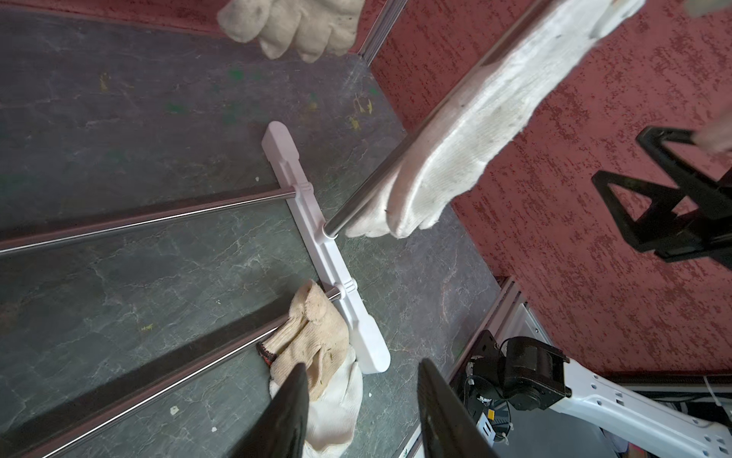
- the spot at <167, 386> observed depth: 9.3 in
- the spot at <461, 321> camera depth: 21.0 in
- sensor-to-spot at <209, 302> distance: 12.2 in
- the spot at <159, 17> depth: 16.8 in
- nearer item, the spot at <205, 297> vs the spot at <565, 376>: the spot at <205, 297>
